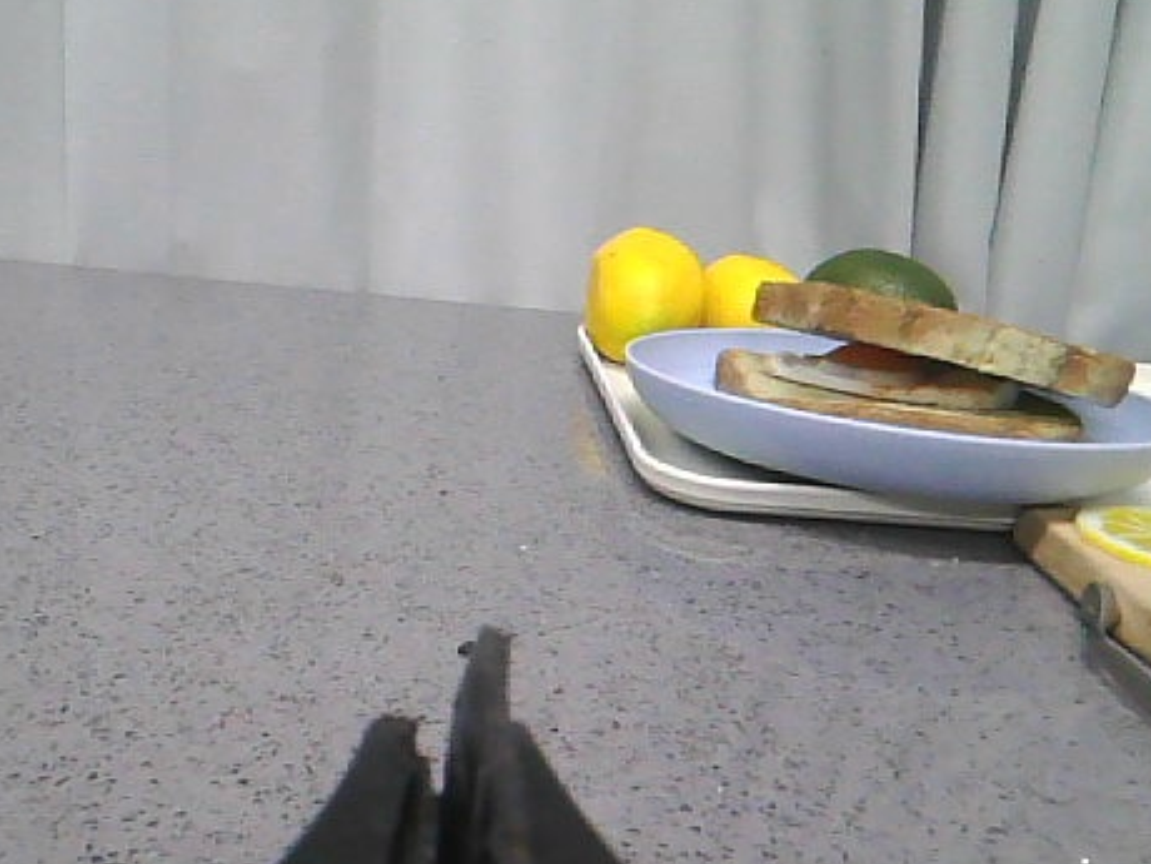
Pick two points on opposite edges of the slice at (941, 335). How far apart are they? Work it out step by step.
Actual span ≈ 14.7 cm
Edges: (758, 292), (1130, 381)
Apparent span = √((1130 − 758)² + (381 − 292)²) = 382 px
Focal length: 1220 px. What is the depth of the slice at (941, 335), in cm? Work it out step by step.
Distance = focal length × actual span / apparent span = 1220 × 14.7 / 382 = 46.9 cm
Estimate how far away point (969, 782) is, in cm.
30.3
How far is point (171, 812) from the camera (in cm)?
26.4
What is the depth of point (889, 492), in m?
0.44
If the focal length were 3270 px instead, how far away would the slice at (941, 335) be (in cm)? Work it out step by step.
Distance = focal length × actual span / apparent span = 3270 × 14.7 / 382 = 125.8 cm
